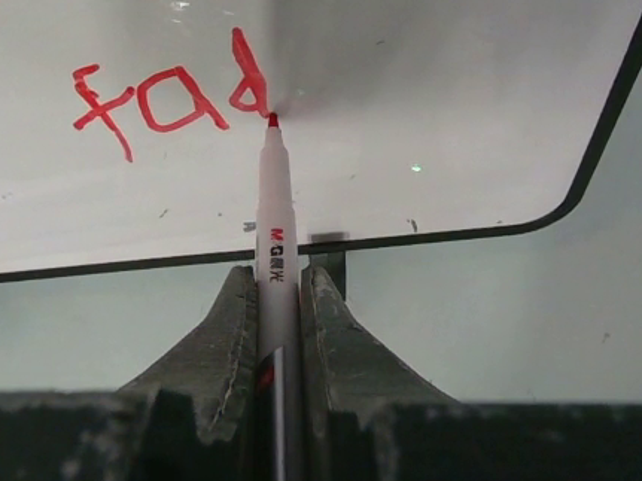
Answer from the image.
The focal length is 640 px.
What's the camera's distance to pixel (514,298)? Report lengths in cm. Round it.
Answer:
27 cm
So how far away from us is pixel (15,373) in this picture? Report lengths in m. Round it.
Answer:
0.26 m
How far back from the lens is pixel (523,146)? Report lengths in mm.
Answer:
208 mm
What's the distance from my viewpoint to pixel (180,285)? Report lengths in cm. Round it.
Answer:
26 cm
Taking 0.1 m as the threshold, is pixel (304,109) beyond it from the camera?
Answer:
yes
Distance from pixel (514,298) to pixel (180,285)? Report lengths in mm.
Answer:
137 mm
